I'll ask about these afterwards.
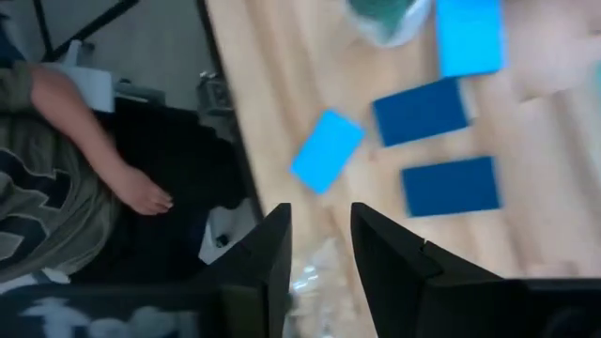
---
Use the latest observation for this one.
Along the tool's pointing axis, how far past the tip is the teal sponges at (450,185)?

0.249 m

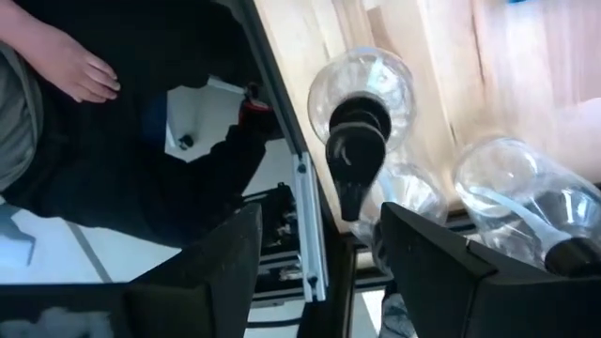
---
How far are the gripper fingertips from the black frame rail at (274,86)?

0.243 m

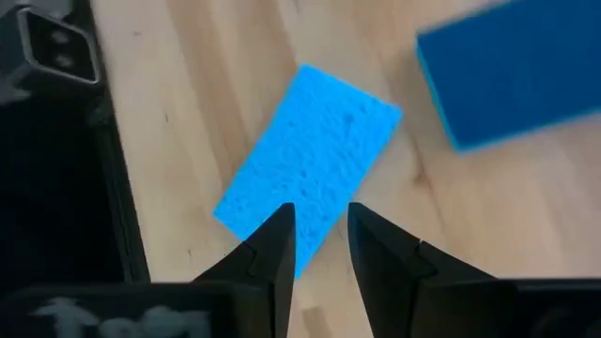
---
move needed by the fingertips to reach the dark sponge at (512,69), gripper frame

right: 0.090 m, up: 0.049 m, forward: 0.055 m

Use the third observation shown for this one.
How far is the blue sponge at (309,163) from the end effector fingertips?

0.065 m

